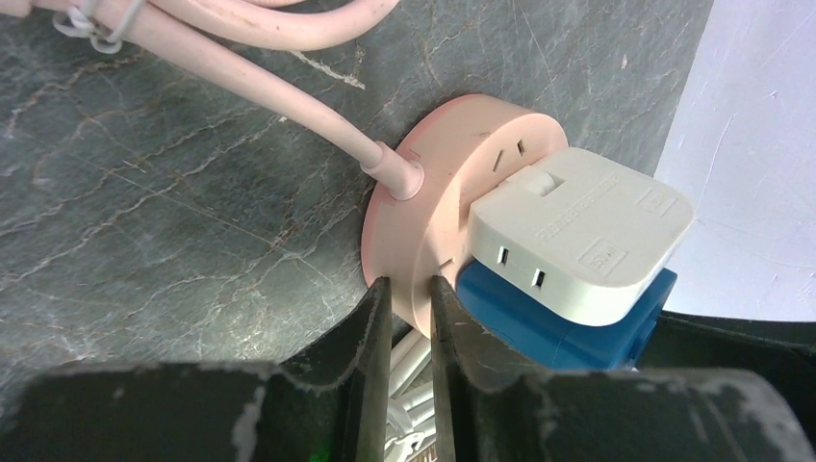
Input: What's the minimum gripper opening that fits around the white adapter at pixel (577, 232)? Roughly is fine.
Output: 56 mm
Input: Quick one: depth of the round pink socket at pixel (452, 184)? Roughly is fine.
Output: 133 mm
